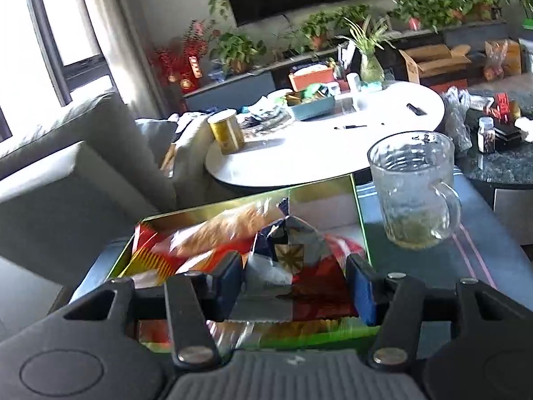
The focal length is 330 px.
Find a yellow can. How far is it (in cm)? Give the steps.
Location: (224, 123)
Edges: (220, 111), (236, 151)
Apparent size = √((236 − 220)² + (151 − 111)²) = 43 px
Actual size ≈ 13.0 cm
Depth = focal length × actual size ÷ apparent size = 330 × 13.0 ÷ 43 = 99.8 cm
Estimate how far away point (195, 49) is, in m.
2.217
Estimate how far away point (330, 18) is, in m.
2.185
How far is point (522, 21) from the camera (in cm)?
212.9
